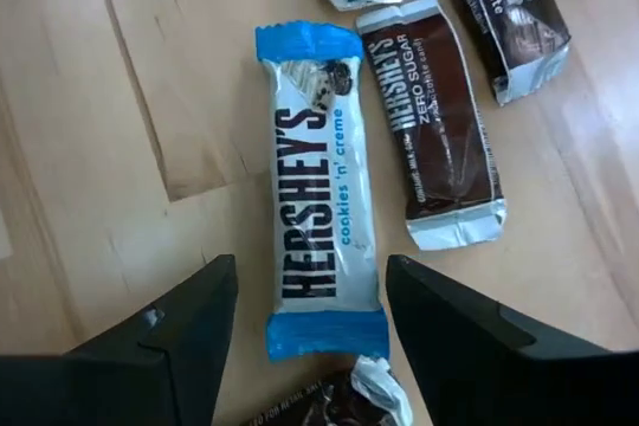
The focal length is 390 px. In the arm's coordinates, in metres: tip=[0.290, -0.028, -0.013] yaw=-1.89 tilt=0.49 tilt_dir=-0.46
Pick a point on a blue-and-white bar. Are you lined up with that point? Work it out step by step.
Blue-and-white bar: at (317, 188)
Going straight down, the gripper lands at: (322, 275)
Error right in the image ≈ -0.003 m
Error up in the image ≈ 0.022 m
Image right, in the arm's axes = (cos(yaw), sin(yaw)) = (cos(-1.89), sin(-1.89)) = (-0.314, -0.949)
Image up, in the arm's axes = (-sin(yaw), cos(yaw)) = (0.949, -0.314)
Move = error right × image right + error up × image up = -0.003 × (-0.314, -0.949) + 0.022 × (0.949, -0.314) = (0.022, -0.004) m
Target = tip + move = (0.290, -0.028) + (0.022, -0.004) = (0.312, -0.032) m
Length of the move = √(0.022² + (-0.004)²) = 0.022 m
Lined up (within 0.02 m)? 0.022 ≥ 0.02, so no
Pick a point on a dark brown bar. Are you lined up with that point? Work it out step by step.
Dark brown bar: at (430, 130)
Going straight down, the gripper lands at: (322, 275)
Error right in the image ≈ 0.029 m
Error up in the image ≈ 0.040 m
Image right, in the arm's axes = (cos(yaw), sin(yaw)) = (cos(-1.89), sin(-1.89)) = (-0.314, -0.949)
Image up, in the arm's axes = (-sin(yaw), cos(yaw)) = (0.949, -0.314)
Move = error right × image right + error up × image up = 0.029 × (-0.314, -0.949) + 0.040 × (0.949, -0.314) = (0.029, -0.040) m
Target = tip + move = (0.290, -0.028) + (0.029, -0.040) = (0.319, -0.068) m
Length of the move = √(0.029² + (-0.040)²) = 0.049 m
Lined up (within 0.02 m)? 0.049 ≥ 0.02, so no
